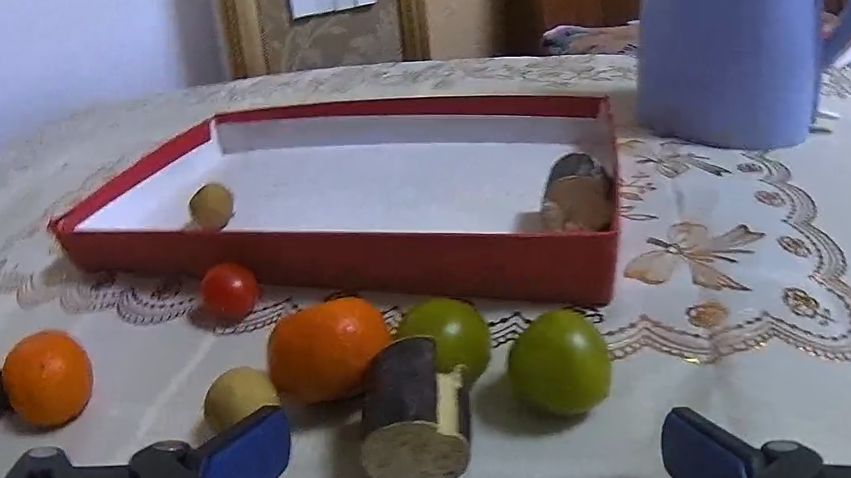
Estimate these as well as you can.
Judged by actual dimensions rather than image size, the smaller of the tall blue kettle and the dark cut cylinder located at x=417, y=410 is the dark cut cylinder.
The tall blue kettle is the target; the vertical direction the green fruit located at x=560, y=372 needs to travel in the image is up.
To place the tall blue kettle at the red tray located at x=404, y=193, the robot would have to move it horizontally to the left in the image.
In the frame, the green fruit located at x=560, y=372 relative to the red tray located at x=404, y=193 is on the right.
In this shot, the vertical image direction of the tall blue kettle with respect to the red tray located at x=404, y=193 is up.
